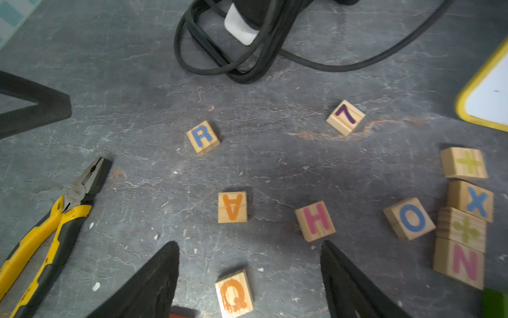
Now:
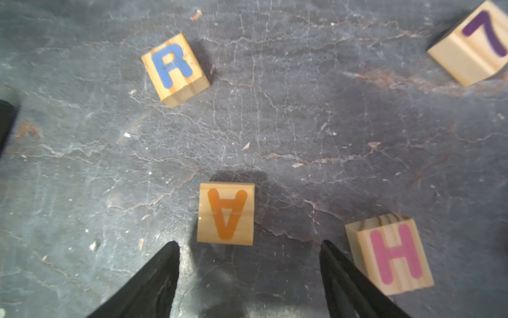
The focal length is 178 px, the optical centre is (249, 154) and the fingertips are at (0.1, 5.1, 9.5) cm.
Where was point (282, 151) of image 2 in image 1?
[259, 174]
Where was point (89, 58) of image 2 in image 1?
[153, 133]
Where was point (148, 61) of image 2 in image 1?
[189, 134]
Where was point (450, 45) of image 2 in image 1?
[332, 119]
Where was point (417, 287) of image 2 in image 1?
[327, 234]
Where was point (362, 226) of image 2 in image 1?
[301, 208]
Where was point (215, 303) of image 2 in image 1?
[228, 262]
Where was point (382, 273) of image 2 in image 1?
[311, 229]
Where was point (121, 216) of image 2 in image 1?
[172, 218]
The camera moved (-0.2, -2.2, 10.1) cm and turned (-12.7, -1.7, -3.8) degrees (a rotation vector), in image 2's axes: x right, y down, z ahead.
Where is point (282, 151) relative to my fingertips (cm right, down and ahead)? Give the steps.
Match in image 1: (259, 174)
Lens distortion: small
Without the rotation = (259, 174) rotated by (12.7, 1.7, 3.8) degrees = (264, 135)
Parallax in x = 264 − 282 = -18 px
Pixels from centre = 264 − 249 = 15 px
Depth = (focal length × move right − pixels from centre × move ahead) / parallax = (178 × (-0.2) − 15 × 10.1) / (-18) = (-35.6 − 151.5) / (-18) = -187.1 / (-18) = 10.4 cm
Right of the camera = (x − centre x) × depth / focal length = (282 − 249) × 10.4 / 178 = 1.9 cm
Down from the camera = (y − centre y) × depth / focal length = (151 − 154) × 10.4 / 178 = -0.2 cm
From the fingertips = (right, down, depth) − fingertips = (1.9, -0.2, 10.4) − (0.1, 5.1, 9.5) = (1.8, -5.3, 0.9) cm
If I closed now, would that point be between the fingertips? no
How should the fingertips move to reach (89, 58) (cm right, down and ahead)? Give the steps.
Match in image 1: (153, 133)
Lens distortion: small
Without the rotation = (153, 133) rotated by (12.7, 1.7, 3.8) degrees = (158, 85)
Parallax in x = 158 − 89 = 69 px
Pixels from centre = 158 − 249 = -91 px
Depth = (focal length × move right − pixels from centre × move ahead) / parallax = (178 × (-0.2) − (-91) × 10.1) / 69 = (-35.6 − (-919.1)) / 69 = 883.5 / 69 = 12.8 cm
Right of the camera ≈ -11.6 cm
Down from the camera ≈ -6.4 cm
From the fingertips = (right, down, depth) − fingertips = (-11.6, -6.4, 12.8) − (0.1, 5.1, 9.5) = (-11.7, -11.5, 3.3) cm
If I closed now, would that point be between the fingertips? no
